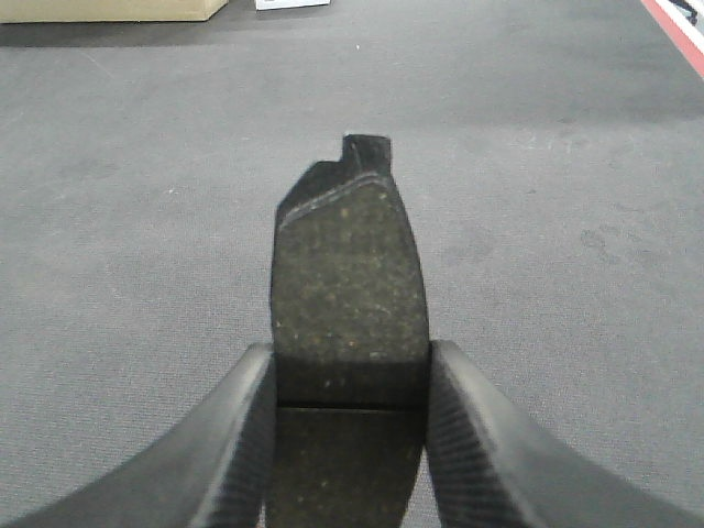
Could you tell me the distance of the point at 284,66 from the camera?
822 millimetres

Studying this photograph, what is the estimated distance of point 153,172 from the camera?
61.9 centimetres

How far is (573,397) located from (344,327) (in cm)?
28.8

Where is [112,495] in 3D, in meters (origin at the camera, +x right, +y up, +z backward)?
(-0.029, -0.031, -0.068)

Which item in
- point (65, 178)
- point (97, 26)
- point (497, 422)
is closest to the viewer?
point (497, 422)

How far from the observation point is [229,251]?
0.50 meters

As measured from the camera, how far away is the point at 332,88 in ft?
2.46

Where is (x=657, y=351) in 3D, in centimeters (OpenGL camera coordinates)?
(21.2, -7.2, -38.0)

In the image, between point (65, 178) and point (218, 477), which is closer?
point (218, 477)

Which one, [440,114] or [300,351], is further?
[440,114]

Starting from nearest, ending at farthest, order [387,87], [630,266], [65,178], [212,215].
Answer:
[630,266] < [212,215] < [65,178] < [387,87]

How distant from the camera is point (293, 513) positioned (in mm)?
133

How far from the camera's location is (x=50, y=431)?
0.37m

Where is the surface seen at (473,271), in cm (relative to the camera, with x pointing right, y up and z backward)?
(10.3, -2.0, -45.5)

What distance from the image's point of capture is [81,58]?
0.91 meters

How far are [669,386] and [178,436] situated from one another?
0.37 meters

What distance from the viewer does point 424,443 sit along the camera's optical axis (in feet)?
0.41

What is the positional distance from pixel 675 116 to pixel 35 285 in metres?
0.69

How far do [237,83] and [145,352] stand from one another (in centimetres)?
49.1

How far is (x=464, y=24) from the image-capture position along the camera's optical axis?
884 millimetres

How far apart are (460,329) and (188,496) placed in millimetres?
357

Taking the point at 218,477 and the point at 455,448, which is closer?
the point at 218,477

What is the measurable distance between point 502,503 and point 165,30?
106.2 cm
